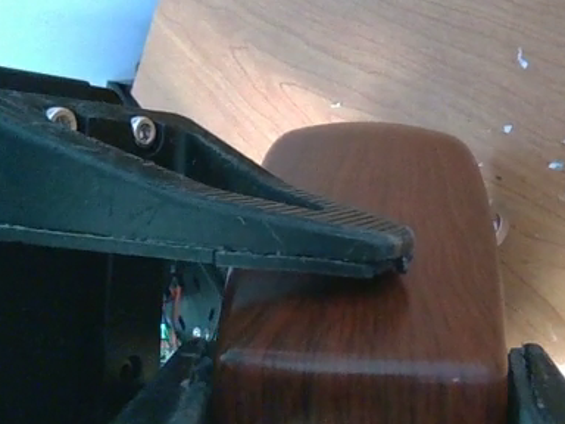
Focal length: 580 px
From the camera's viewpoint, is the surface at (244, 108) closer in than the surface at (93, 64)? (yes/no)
Yes.

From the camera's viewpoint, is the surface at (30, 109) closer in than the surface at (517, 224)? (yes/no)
Yes.

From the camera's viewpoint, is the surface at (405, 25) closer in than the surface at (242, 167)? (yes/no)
No.

